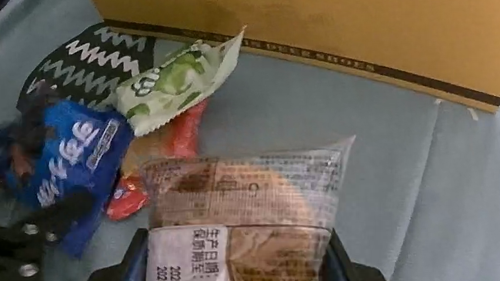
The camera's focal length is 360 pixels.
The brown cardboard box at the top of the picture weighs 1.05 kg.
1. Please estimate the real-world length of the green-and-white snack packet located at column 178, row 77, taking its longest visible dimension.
7.8 centimetres.
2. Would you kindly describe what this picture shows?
A gripper is at a brownish printed packet on a grey-blue surface, with several colourful snack packets to the left and a brown cardboard box at the top.
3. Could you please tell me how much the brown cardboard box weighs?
The brown cardboard box weighs 1.05 kg.
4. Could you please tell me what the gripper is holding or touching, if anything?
The gripper appears to be holding a clear plastic packet with brown contents and printed text.
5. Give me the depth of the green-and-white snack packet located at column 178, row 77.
20.6 centimetres.
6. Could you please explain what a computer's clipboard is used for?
A clipboard temporarily stores copied or cut data so that it can be pasted elsewhere.
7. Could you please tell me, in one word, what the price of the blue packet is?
Unknown
